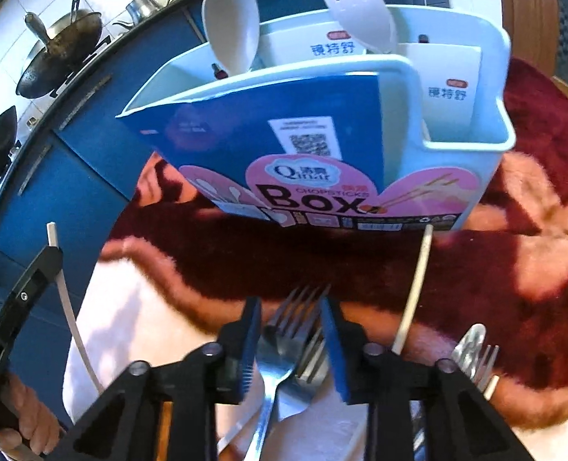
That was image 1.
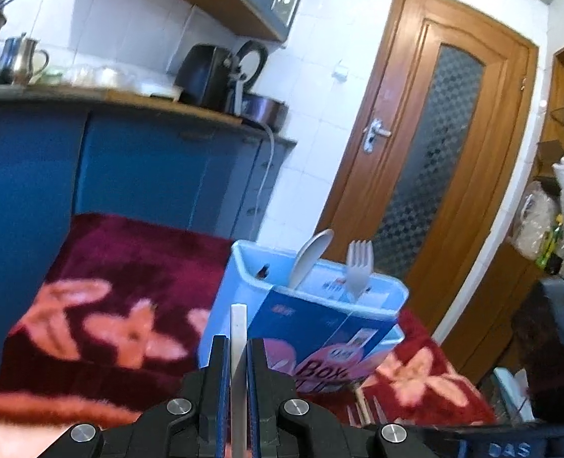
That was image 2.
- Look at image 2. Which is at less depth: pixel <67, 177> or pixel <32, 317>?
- Pixel <32, 317>
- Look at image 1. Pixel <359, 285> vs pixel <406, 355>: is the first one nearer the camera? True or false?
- False
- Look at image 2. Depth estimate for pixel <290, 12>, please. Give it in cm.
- 137.7 centimetres
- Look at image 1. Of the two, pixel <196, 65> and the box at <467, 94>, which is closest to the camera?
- The box at <467, 94>
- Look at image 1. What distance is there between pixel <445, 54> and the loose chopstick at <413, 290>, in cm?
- 12.2 centimetres
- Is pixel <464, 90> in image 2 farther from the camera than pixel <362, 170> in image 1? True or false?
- True
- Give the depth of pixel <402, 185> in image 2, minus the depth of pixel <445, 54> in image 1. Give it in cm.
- 139.9 centimetres
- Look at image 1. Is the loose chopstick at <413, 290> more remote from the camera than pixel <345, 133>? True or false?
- True
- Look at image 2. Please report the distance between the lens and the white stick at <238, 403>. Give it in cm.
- 10.5 centimetres
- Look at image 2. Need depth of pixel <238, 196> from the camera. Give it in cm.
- 127.4 centimetres
